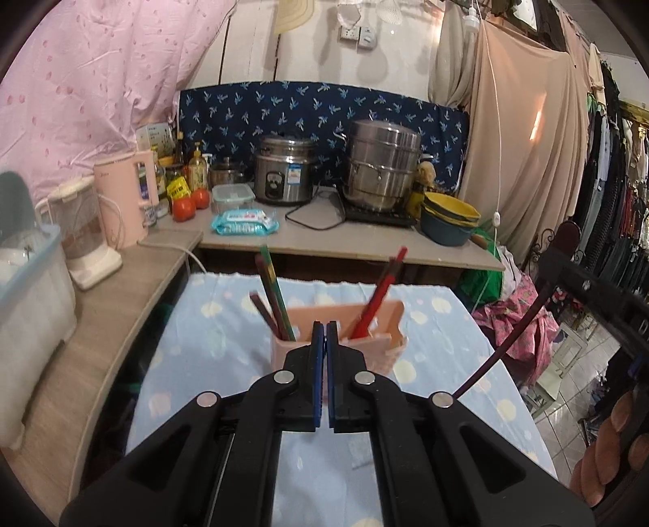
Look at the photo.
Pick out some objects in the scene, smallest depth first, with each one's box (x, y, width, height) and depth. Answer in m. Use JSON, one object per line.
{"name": "red stick", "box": [350, 247, 57, 92], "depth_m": 0.323}
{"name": "pink electric kettle", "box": [94, 150, 65, 99], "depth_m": 0.455}
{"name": "blue wet wipes pack", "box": [211, 209, 68, 27], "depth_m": 0.703}
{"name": "red tomato", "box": [172, 197, 24, 25], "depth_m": 0.721}
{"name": "clear plastic container", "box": [211, 184, 44, 30], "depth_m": 0.780}
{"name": "red tomato", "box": [191, 189, 20, 20], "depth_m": 0.816}
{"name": "silver rice cooker", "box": [254, 135, 62, 70], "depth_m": 0.841}
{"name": "yellow plastic basin", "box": [424, 192, 57, 30], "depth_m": 0.923}

